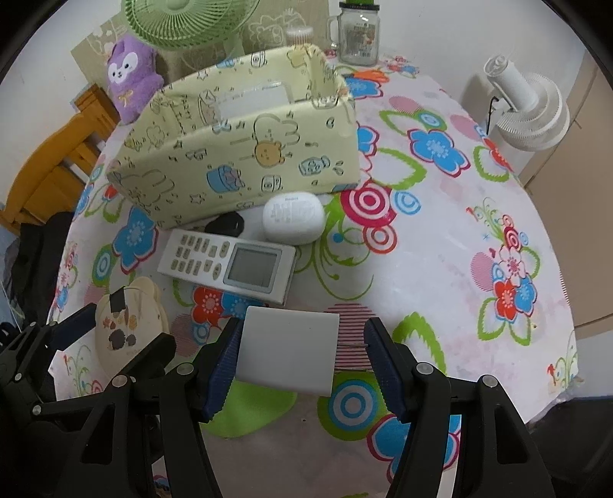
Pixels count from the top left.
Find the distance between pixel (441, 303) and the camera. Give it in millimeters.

165

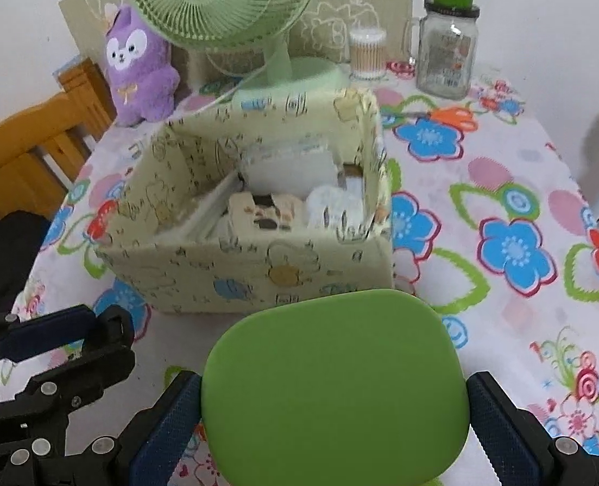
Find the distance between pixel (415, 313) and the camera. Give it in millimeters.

110

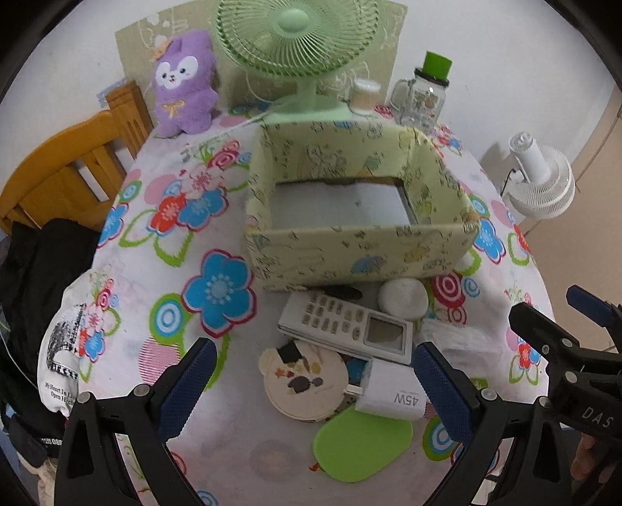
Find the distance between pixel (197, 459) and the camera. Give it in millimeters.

155

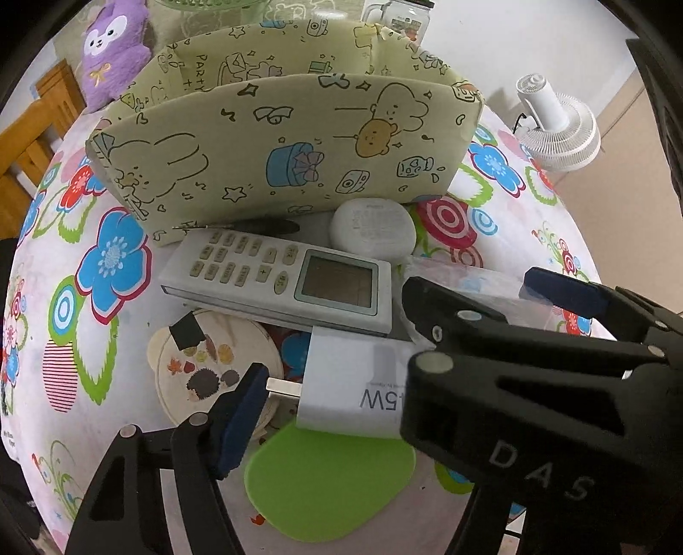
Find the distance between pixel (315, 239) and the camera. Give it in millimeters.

159

